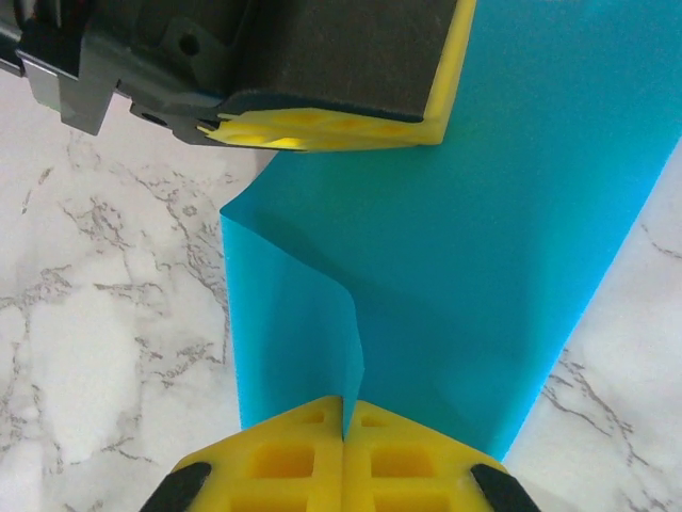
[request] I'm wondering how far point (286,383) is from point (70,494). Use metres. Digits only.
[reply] 0.074
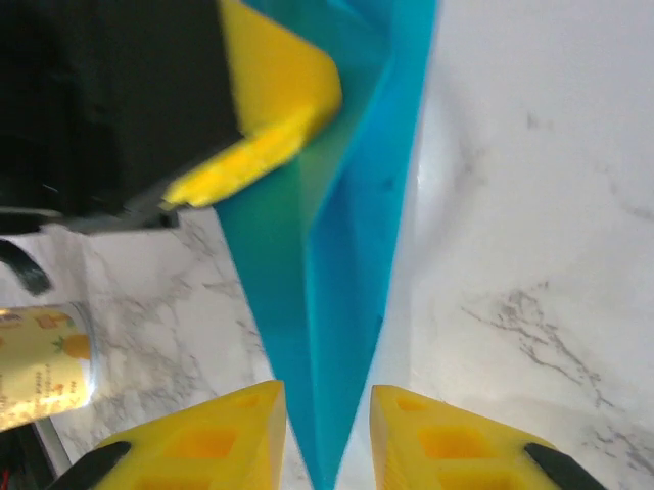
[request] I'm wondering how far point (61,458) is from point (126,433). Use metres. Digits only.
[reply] 0.315
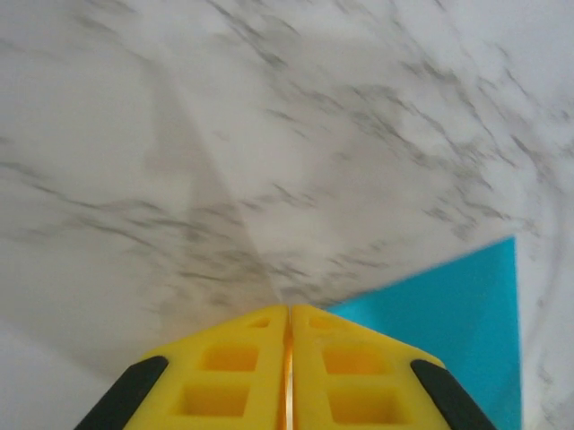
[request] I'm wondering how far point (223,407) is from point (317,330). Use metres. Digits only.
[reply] 0.025
